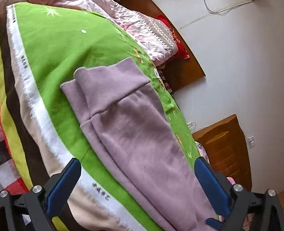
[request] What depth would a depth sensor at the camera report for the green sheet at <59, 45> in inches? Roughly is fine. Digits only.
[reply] 7
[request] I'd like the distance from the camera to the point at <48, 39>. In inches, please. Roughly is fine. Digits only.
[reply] 6
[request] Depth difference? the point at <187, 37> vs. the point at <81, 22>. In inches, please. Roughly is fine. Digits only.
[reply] 48
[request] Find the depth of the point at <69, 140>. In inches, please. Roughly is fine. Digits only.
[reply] 6
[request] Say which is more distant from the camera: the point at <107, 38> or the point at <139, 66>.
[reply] point at <139, 66>
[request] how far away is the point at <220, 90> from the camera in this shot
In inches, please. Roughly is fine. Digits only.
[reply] 60
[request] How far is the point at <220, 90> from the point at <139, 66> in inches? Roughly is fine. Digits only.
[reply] 61
